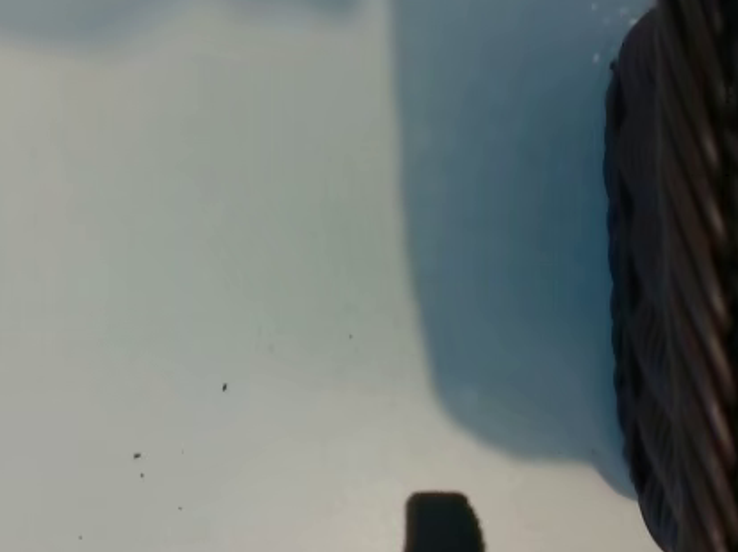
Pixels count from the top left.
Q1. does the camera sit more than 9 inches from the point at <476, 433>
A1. Yes.

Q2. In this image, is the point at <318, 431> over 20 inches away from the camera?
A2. No.

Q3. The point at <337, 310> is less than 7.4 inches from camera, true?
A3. No.

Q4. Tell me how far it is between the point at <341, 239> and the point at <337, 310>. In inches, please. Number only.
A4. 0.9

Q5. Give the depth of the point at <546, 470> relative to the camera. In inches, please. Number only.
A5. 12.1

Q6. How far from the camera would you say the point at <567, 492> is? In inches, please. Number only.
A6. 12.2

